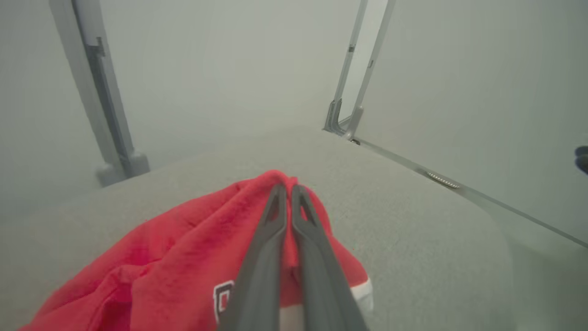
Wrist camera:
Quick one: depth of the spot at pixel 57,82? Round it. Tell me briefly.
The depth of the spot at pixel 57,82 is 15 inches.
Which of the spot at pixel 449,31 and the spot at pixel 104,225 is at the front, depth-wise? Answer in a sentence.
Out of the spot at pixel 449,31 and the spot at pixel 104,225, closest to the camera is the spot at pixel 104,225.
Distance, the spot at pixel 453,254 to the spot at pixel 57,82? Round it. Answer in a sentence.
Taking depth into account, the spot at pixel 453,254 and the spot at pixel 57,82 are 28 inches apart.
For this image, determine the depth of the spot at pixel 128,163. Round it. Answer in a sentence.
The estimated depth of the spot at pixel 128,163 from the camera is 23 inches.
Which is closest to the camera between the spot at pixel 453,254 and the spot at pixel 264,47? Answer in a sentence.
Of the spot at pixel 453,254 and the spot at pixel 264,47, nearest the camera position is the spot at pixel 453,254.
